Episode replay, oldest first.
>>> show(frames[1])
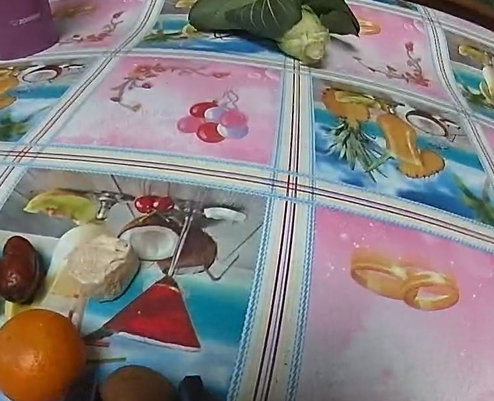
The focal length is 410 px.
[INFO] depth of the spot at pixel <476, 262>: 18.0 cm.
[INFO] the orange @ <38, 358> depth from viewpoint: 9.7 cm.
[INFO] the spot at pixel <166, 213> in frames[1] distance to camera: 17.6 cm.
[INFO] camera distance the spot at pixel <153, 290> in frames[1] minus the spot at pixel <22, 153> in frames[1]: -5.7 cm.
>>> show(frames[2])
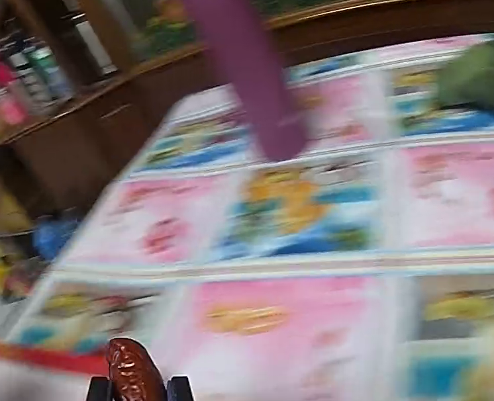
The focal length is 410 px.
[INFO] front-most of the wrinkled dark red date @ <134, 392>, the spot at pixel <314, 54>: The wrinkled dark red date @ <134, 392>.
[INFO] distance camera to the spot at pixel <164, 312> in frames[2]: 27.0 cm.
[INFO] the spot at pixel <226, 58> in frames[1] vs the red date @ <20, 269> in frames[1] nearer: The red date @ <20, 269> in frames[1].
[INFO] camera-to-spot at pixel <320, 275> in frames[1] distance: 16.1 cm.
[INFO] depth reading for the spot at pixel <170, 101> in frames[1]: 25.1 cm.
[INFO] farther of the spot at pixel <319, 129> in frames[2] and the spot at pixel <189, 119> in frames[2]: The spot at pixel <189, 119> in frames[2].
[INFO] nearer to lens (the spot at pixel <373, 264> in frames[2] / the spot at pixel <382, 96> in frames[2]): The spot at pixel <373, 264> in frames[2].
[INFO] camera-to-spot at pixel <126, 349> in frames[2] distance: 11.6 cm.
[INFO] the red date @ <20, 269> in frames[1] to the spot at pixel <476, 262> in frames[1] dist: 20.5 cm.
